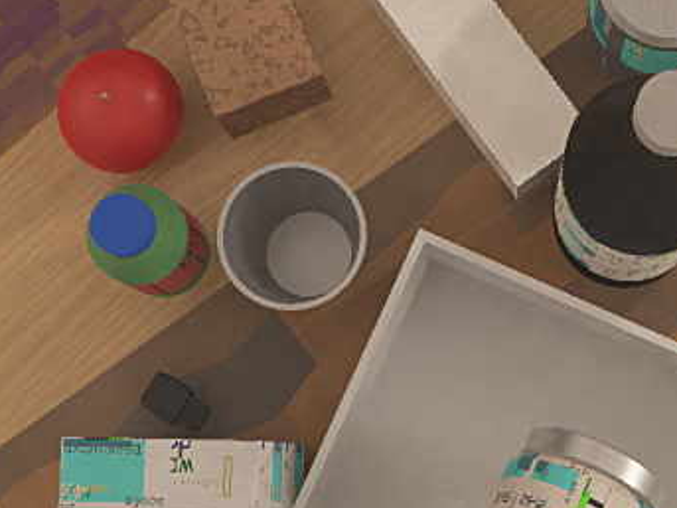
Q: Let me know the depth of the box at (178, 481).
a) 0.214 meters
b) 0.786 meters
c) 1.506 meters
d) 0.410 meters
A: b) 0.786 meters
Q: For this image, determine the depth of the point at (602, 453).
a) 2.373 meters
b) 0.500 meters
c) 1.412 meters
d) 0.840 meters
A: d) 0.840 meters
Q: How far do you reckon the box at (178, 481) is from the point at (437, 303)?
a) 0.410 meters
b) 0.227 meters
c) 0.126 meters
A: b) 0.227 meters
Q: What depth would a depth sensor at the camera report for the point at (196, 263)?
a) 0.949 meters
b) 0.567 meters
A: a) 0.949 meters
Q: depth of the point at (561, 204)
a) 3.208 meters
b) 0.854 meters
c) 6.219 meters
d) 1.655 meters
A: b) 0.854 meters
